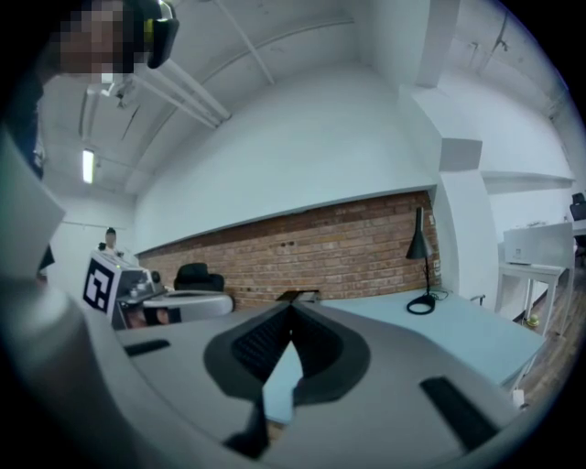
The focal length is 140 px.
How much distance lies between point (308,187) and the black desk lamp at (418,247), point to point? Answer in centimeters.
About 71.4 cm
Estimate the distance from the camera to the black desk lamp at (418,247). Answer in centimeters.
About 51.3 cm
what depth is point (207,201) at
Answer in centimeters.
About 118.9 cm
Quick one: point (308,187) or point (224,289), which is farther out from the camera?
Point (224,289)
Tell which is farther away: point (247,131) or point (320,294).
Point (247,131)
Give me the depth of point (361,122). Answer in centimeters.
About 77.1 cm
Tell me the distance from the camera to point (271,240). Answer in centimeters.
About 107.5 cm
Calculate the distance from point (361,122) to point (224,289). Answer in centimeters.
About 184.2 cm
